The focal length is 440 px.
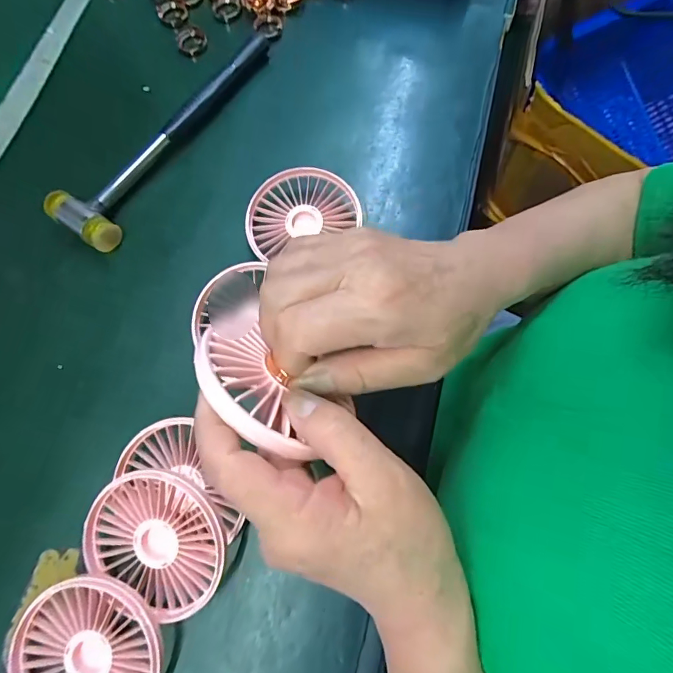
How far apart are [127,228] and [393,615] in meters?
0.331

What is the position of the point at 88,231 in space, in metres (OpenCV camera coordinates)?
(-0.190, -0.081, 0.335)

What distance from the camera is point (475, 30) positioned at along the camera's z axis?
410 mm

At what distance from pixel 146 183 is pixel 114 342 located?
0.451 ft

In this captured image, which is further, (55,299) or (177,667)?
(55,299)

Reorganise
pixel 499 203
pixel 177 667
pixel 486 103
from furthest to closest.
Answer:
pixel 499 203 → pixel 486 103 → pixel 177 667

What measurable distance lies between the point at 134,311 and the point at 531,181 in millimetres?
475

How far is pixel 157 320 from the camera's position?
13.22 inches

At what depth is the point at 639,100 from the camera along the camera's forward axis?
0.776 metres

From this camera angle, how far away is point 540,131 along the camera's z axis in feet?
1.590

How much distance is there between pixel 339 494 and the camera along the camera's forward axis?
174 millimetres

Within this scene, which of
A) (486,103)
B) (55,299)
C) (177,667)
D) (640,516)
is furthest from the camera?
(486,103)

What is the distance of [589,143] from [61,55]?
531mm

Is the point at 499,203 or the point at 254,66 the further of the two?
the point at 499,203

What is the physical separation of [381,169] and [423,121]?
0.211 ft

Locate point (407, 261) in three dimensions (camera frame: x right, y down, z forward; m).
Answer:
(0.032, -0.034, 0.199)

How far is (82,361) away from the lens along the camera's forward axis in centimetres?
32.6

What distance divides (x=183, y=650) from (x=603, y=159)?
548 mm

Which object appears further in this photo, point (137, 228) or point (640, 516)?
point (137, 228)

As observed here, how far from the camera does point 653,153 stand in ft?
2.583

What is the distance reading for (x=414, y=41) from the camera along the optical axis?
404mm

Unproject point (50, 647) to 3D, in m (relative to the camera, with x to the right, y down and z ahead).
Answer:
(-0.168, 0.183, 0.257)

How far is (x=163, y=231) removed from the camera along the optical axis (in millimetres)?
353
